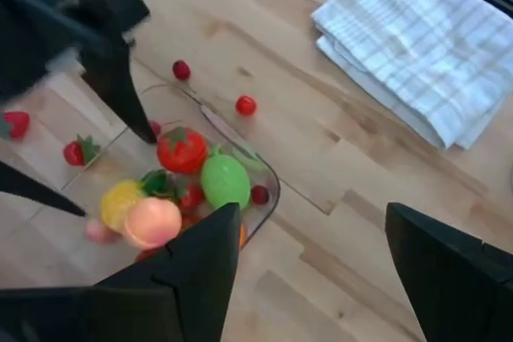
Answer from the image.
Query: With respect to the lime-green fruit at column 225, row 175, what is the relative position of the red tomato at column 183, row 153 along the camera's left/right, up/down and forward/back axes? (Unit: mm) Roughly is fine.
Result: 45 to the left, 24 up, 1 back
Query: In terms of width, is the red tomato at column 183, row 153 larger than 29 millimeters? (yes/no)
Result: Yes
